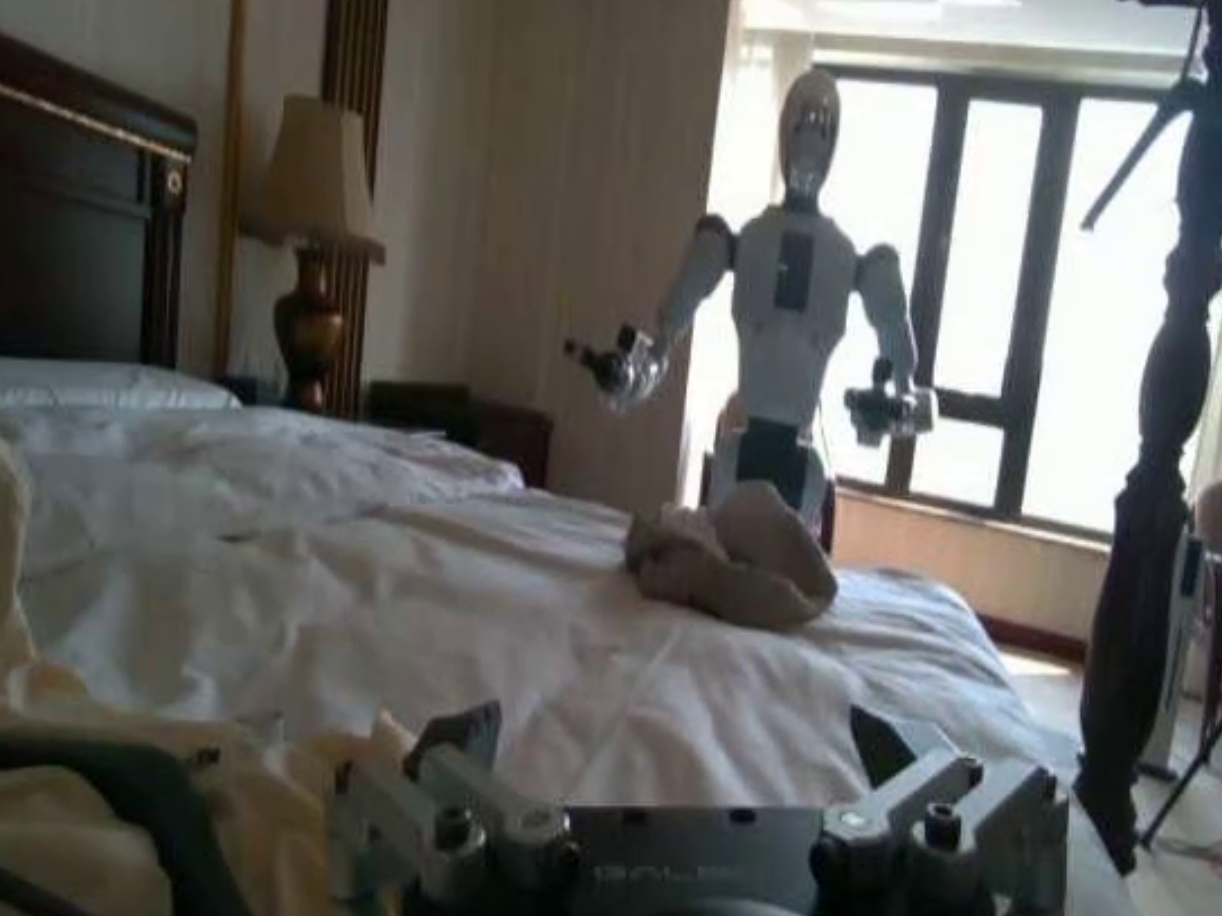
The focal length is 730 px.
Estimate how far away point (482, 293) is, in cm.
379.3
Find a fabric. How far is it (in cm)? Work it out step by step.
Position in the image: (703, 548)
Edge pixels: (642, 591), (814, 541)
Size in the image = sqrt((814 - 642)^2 + (591 - 541)^2) = 179 px
Real size: about 29.4 cm
Depth = focal length * real size / size in the image = 730 * 29.4 / 179 = 119.9 cm
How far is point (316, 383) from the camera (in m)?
2.311
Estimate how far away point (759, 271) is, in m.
1.774
